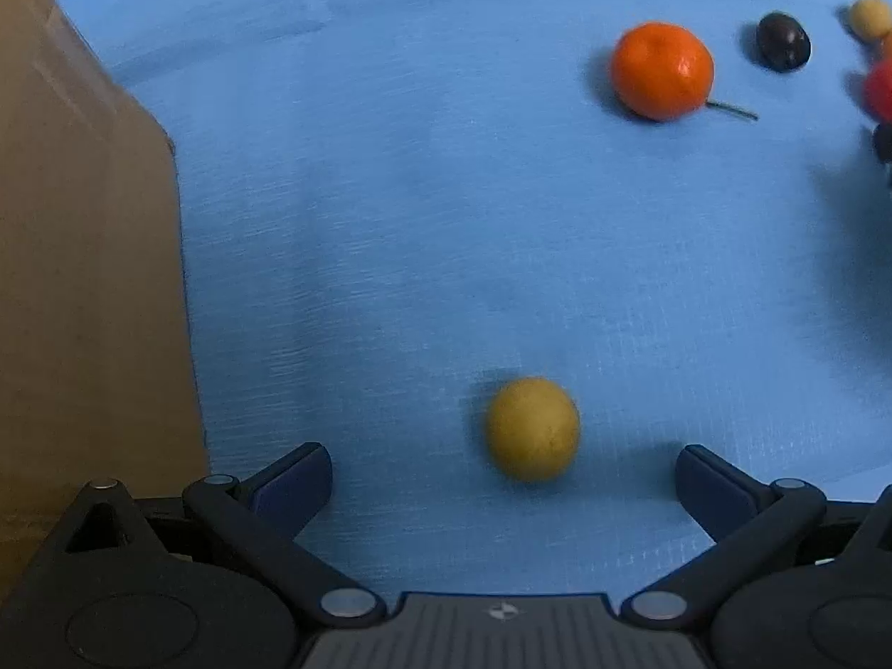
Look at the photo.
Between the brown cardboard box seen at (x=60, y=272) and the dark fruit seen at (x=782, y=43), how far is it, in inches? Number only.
10.6

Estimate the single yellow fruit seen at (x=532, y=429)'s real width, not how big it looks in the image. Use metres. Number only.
0.027

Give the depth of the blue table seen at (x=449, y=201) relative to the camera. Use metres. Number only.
0.176

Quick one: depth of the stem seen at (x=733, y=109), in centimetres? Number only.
18.6

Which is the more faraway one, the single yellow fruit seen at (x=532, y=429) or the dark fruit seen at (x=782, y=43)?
dark fruit

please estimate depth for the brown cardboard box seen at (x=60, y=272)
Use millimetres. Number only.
99

